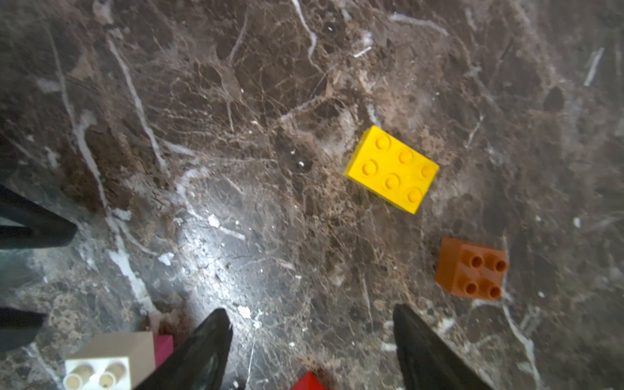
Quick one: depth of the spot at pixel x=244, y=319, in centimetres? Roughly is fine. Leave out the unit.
16
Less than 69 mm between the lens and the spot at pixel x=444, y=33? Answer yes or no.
no
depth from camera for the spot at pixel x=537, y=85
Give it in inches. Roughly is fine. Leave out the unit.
6
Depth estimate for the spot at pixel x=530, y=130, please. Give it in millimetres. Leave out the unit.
156
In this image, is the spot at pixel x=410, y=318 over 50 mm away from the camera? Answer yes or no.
yes
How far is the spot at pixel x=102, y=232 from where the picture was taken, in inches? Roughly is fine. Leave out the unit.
6
